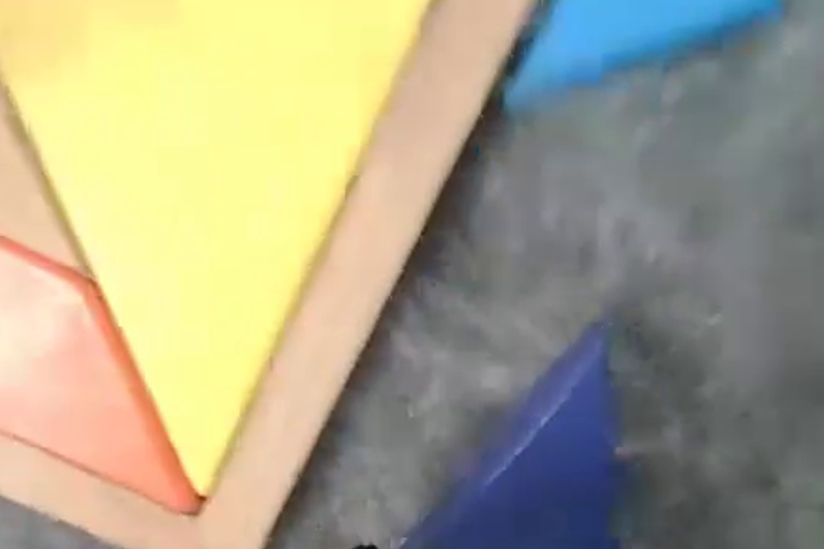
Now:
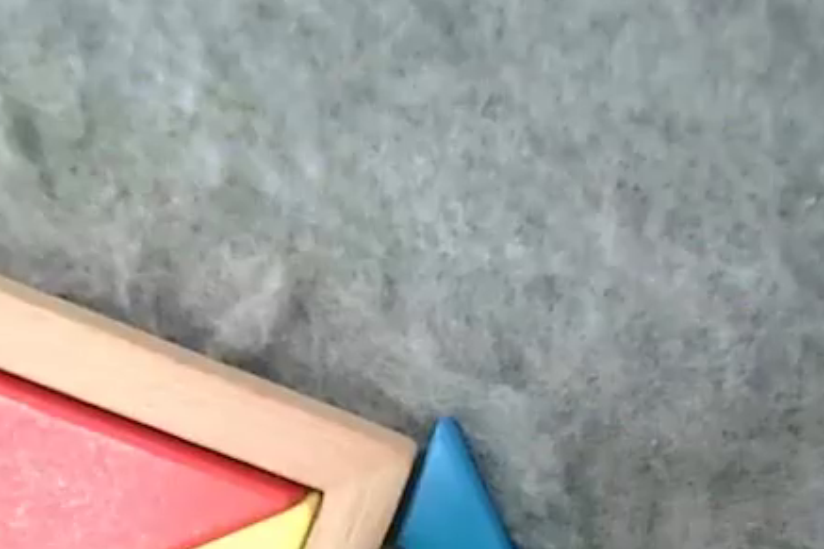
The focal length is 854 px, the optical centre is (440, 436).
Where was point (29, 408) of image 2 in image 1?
out of view
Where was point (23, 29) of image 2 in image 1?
out of view
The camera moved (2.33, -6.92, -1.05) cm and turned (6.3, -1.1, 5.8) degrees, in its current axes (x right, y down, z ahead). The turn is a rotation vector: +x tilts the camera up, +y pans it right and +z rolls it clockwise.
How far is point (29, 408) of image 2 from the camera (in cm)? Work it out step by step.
In image 1: out of view, so can't triangulate
Estimated depth ≈ 11.2 cm
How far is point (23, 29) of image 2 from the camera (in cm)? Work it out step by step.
In image 1: out of view, so can't triangulate
Estimated depth ≈ 11.2 cm
